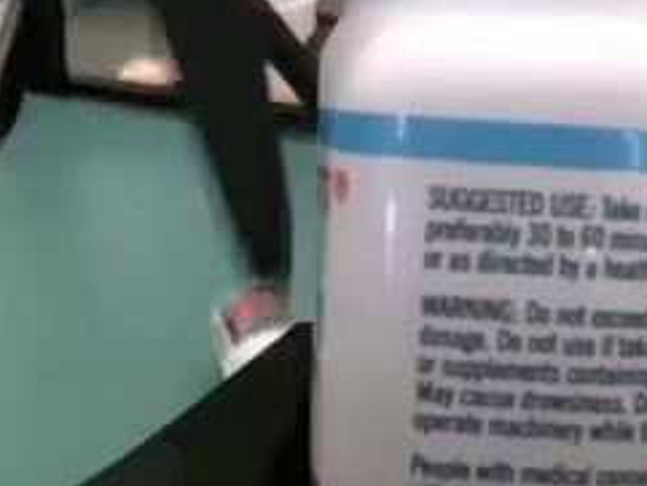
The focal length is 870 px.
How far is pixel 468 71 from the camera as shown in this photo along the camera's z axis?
0.06 meters

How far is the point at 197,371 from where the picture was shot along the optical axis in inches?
14.28

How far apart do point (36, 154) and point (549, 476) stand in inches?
20.12

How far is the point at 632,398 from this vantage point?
0.213ft

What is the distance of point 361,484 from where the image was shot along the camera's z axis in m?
0.07

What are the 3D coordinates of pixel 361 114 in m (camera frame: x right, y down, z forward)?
(0.003, -0.010, 0.068)

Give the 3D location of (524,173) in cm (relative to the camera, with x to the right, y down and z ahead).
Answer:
(1.5, -0.5, 6.3)

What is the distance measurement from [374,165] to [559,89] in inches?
0.60

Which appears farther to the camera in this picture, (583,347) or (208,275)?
(208,275)

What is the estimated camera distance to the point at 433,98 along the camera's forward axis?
0.212 ft

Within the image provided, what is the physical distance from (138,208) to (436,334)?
43.2cm

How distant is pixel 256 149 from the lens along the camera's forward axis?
3.73 inches

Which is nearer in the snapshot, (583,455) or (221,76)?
(583,455)

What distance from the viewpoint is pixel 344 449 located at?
0.07 meters

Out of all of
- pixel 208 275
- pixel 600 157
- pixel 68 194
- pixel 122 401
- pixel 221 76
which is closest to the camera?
pixel 600 157

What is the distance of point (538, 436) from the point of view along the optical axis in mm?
66

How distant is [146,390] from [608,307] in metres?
0.30

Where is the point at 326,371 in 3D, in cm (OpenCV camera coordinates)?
(0.0, 1.1, 7.4)

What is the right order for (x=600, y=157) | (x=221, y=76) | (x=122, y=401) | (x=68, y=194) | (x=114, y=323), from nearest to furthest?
(x=600, y=157)
(x=221, y=76)
(x=122, y=401)
(x=114, y=323)
(x=68, y=194)

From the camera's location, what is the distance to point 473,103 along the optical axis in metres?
0.06

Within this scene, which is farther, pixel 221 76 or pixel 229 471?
pixel 221 76

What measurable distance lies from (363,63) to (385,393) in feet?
0.09
